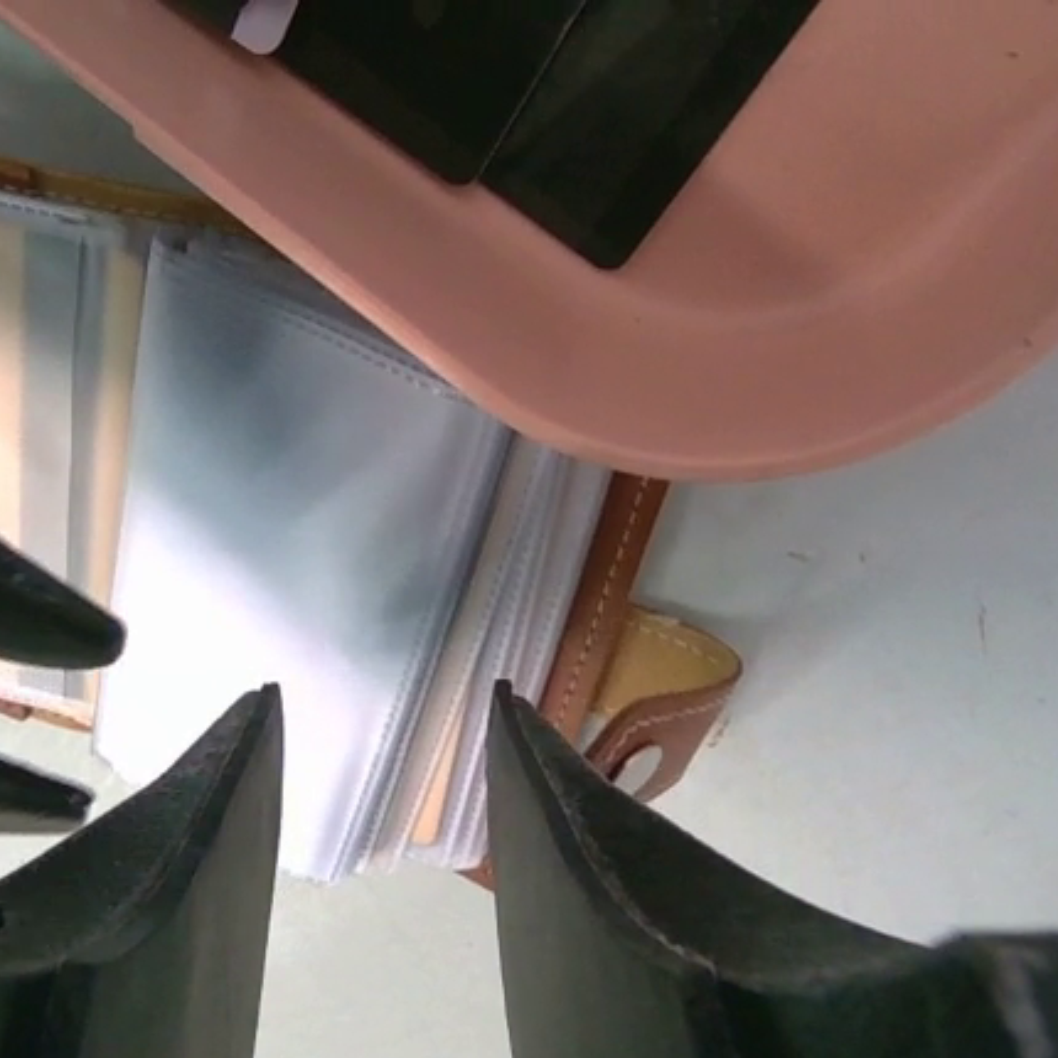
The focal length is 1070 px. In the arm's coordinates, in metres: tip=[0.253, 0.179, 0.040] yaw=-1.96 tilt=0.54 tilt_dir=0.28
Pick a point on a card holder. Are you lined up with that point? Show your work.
Card holder: at (220, 387)
Going straight down, the gripper lands at: (408, 672)
Error right in the picture ≈ -0.029 m
Error up in the picture ≈ 0.040 m
Picture right, in the arm's axes = (cos(yaw), sin(yaw)) = (cos(-1.96), sin(-1.96)) = (-0.379, -0.925)
Picture up, in the arm's axes = (-sin(yaw), cos(yaw)) = (0.925, -0.379)
Move = error right × picture right + error up × picture up = -0.029 × (-0.379, -0.925) + 0.040 × (0.925, -0.379) = (0.048, 0.012) m
Target = tip + move = (0.253, 0.179) + (0.048, 0.012) = (0.301, 0.191) m
Distance to move = √(0.048² + 0.012²) = 0.049 m
Lined up (within 0.02 m)? 0.049 ≥ 0.02, so no
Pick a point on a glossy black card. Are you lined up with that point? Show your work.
Glossy black card: at (663, 62)
Going straight down, the gripper lands at: (408, 672)
Error right in the picture ≈ 0.026 m
Error up in the picture ≈ 0.082 m
Picture right, in the arm's axes = (cos(yaw), sin(yaw)) = (cos(-1.96), sin(-1.96)) = (-0.379, -0.925)
Picture up, in the arm's axes = (-sin(yaw), cos(yaw)) = (0.925, -0.379)
Move = error right × picture right + error up × picture up = 0.026 × (-0.379, -0.925) + 0.082 × (0.925, -0.379) = (0.066, -0.055) m
Target = tip + move = (0.253, 0.179) + (0.066, -0.055) = (0.319, 0.124) m
Distance to move = √(0.066² + (-0.055)²) = 0.086 m
Lined up (within 0.02 m)? 0.086 ≥ 0.02, so no
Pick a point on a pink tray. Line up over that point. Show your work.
Pink tray: at (973, 148)
Going straight down, the gripper lands at: (408, 672)
Error right in the picture ≈ 0.060 m
Error up in the picture ≈ 0.074 m
Picture right, in the arm's axes = (cos(yaw), sin(yaw)) = (cos(-1.96), sin(-1.96)) = (-0.379, -0.925)
Picture up, in the arm's axes = (-sin(yaw), cos(yaw)) = (0.925, -0.379)
Move = error right × picture right + error up × picture up = 0.060 × (-0.379, -0.925) + 0.074 × (0.925, -0.379) = (0.046, -0.084) m
Target = tip + move = (0.253, 0.179) + (0.046, -0.084) = (0.299, 0.095) m
Distance to move = √(0.046² + (-0.084)²) = 0.096 m
Lined up to begin with (within 0.02 m)? 0.096 ≥ 0.02, so no
